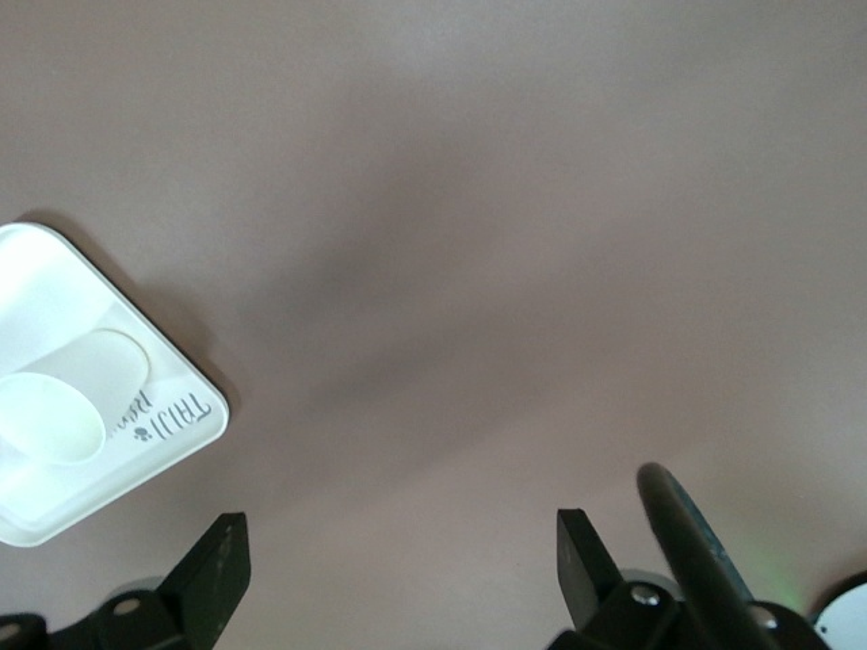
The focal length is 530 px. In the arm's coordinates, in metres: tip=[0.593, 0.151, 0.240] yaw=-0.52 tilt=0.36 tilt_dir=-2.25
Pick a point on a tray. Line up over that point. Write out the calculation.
Tray: pixel (163, 420)
Where the gripper would land: (437, 257)
Offset right in the image ≈ -0.238 m
Offset up in the image ≈ -0.149 m
Image right, in the arm's axes = (cos(yaw), sin(yaw)) = (cos(-0.52), sin(-0.52)) = (0.868, -0.497)
Image up, in the arm's axes = (-sin(yaw), cos(yaw)) = (0.497, 0.868)
Move = offset right × image right + offset up × image up = -0.238 × (0.868, -0.497) + (-0.149) × (0.497, 0.868) = (-0.281, -0.011) m
Goal = tip + move = (0.593, 0.151) + (-0.281, -0.011) = (0.312, 0.140) m
Distance to move = √((-0.281)² + (-0.011)²) = 0.281 m
Lined up before the move (within 0.02 m)? 0.281 ≥ 0.02, so no
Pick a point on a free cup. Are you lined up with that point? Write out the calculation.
Free cup: pixel (56, 415)
Where the gripper would land: (437, 257)
Offset right in the image ≈ -0.260 m
Offset up in the image ≈ -0.088 m
Image right, in the arm's axes = (cos(yaw), sin(yaw)) = (cos(-0.52), sin(-0.52)) = (0.868, -0.497)
Image up, in the arm's axes = (-sin(yaw), cos(yaw)) = (0.497, 0.868)
Move = offset right × image right + offset up × image up = -0.260 × (0.868, -0.497) + (-0.088) × (0.497, 0.868) = (-0.269, 0.053) m
Goal = tip + move = (0.593, 0.151) + (-0.269, 0.053) = (0.324, 0.204) m
Distance to move = √((-0.269)² + 0.053²) = 0.274 m
Lined up (within 0.02 m)? 0.274 ≥ 0.02, so no
